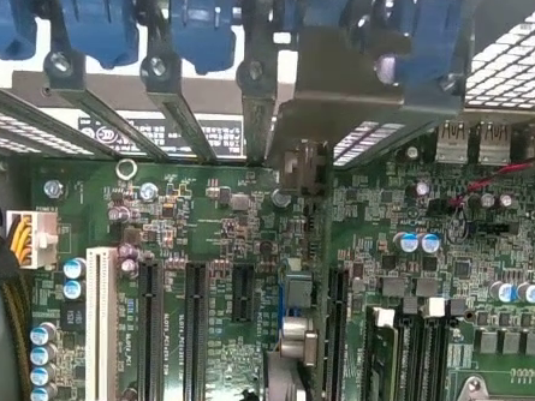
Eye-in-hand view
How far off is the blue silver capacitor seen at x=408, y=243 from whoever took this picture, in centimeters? 20.5
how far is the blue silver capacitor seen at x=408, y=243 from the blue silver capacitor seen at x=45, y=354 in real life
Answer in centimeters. 16.7
